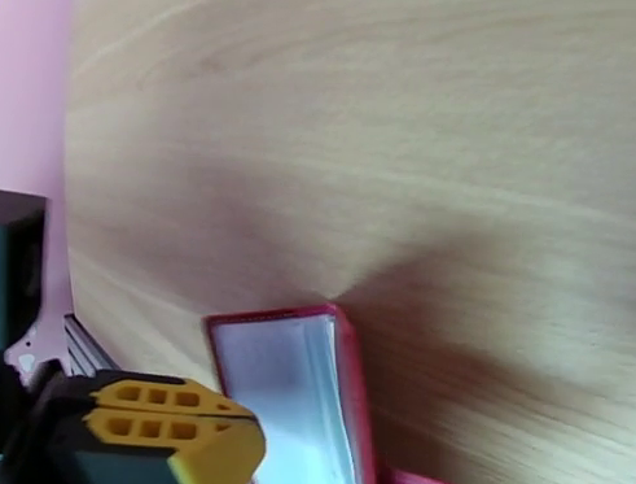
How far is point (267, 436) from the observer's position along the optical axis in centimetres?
23.8

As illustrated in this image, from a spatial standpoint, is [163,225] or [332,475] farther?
[163,225]

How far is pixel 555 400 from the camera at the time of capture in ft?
0.46

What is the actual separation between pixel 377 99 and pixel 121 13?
296 mm

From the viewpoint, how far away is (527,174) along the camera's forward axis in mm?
141

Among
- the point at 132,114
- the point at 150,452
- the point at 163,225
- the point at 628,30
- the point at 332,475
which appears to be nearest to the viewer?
the point at 628,30

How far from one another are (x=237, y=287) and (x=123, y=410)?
99mm

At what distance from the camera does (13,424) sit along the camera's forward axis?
0.17 m

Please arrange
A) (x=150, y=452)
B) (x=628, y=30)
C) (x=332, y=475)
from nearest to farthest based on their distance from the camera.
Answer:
(x=628, y=30) < (x=150, y=452) < (x=332, y=475)

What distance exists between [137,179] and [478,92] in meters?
0.27

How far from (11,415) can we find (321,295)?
0.451ft

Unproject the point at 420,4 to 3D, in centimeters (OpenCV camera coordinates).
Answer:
(3.0, -7.7, 16.2)

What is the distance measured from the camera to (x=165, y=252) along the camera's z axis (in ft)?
1.10

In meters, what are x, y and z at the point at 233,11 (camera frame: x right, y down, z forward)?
(-0.044, -0.112, 0.247)

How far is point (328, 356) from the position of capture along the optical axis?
188 mm

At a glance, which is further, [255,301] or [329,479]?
[255,301]

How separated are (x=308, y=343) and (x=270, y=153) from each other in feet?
0.28

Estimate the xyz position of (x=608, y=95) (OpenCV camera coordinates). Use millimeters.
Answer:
(71, -38, 119)

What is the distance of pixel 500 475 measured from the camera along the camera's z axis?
0.16m

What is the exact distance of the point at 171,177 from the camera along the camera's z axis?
12.39 inches

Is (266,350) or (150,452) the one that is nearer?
(150,452)

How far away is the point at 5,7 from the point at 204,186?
45.4 centimetres

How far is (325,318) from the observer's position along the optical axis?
0.613ft
